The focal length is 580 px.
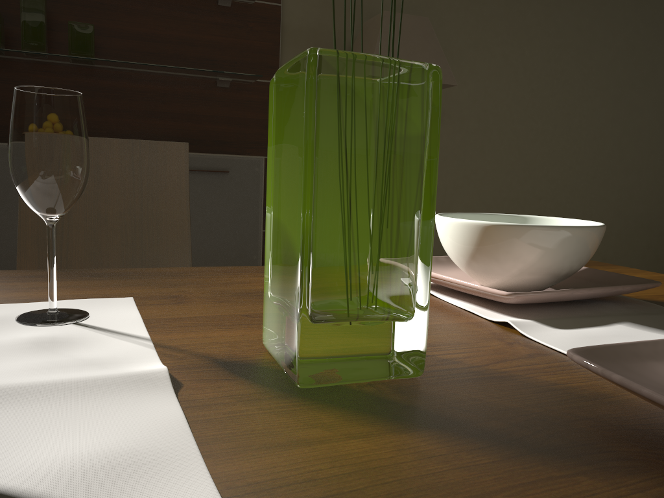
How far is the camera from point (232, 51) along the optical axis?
3020mm

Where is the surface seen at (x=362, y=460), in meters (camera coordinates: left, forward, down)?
(-0.02, 0.33, 0.12)

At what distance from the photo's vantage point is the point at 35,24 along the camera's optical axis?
2508mm

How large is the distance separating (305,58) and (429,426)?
27 centimetres

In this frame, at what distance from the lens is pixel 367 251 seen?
436 millimetres

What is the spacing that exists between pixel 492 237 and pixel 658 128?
164 inches

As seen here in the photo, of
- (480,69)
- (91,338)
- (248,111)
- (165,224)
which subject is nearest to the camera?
(91,338)

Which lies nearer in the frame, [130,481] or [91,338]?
[130,481]

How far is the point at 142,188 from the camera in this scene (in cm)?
131

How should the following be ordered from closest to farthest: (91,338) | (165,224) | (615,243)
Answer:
(91,338) < (165,224) < (615,243)

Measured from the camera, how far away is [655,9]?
4.04 metres

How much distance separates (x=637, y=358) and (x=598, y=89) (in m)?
4.03

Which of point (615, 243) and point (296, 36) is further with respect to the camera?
point (615, 243)

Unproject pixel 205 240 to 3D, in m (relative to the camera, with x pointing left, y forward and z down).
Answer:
(0.60, 2.76, -0.04)

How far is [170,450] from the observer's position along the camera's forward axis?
326 millimetres

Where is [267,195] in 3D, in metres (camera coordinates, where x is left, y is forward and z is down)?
(0.06, 0.51, -0.05)

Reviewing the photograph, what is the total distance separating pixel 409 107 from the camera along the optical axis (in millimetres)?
433

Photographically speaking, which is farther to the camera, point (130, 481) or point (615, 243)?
point (615, 243)

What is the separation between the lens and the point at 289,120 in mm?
442

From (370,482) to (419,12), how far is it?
3494mm

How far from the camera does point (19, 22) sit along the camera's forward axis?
8.75ft

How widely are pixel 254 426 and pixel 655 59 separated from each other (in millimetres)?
4643

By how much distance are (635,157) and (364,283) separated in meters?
4.35
